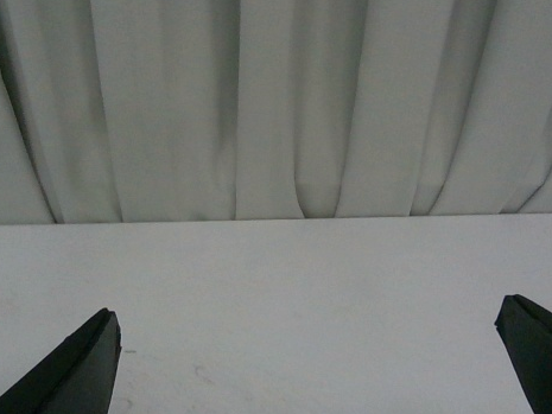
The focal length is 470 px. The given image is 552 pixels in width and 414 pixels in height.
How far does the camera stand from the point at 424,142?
1.774 ft

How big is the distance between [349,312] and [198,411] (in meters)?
0.181

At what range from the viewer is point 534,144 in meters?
0.554

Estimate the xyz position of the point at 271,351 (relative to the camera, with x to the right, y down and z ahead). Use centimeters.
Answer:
(-0.5, 13.2, 42.9)

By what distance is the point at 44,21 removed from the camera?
1.438 feet

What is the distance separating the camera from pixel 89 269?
51.8 cm

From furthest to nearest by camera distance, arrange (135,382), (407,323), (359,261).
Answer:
(359,261) → (407,323) → (135,382)

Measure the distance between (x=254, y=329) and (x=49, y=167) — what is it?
0.300 m

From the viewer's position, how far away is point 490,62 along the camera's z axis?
0.494 metres

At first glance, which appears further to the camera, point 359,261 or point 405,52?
point 359,261

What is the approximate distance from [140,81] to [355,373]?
1.136 ft

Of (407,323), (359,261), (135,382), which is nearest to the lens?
(135,382)

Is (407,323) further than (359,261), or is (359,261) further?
(359,261)

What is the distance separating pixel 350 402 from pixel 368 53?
324 millimetres

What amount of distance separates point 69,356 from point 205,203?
0.509 metres

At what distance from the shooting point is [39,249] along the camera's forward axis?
54.6 centimetres

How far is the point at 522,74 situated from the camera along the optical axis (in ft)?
1.635

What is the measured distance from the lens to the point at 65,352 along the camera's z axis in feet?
0.276

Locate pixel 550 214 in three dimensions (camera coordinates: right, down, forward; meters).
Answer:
(0.368, 0.010, 0.651)

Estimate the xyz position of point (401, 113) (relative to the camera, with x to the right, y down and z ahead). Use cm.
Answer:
(13.4, -10.0, 51.1)

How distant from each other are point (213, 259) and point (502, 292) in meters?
0.316

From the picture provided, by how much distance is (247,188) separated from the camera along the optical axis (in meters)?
0.571
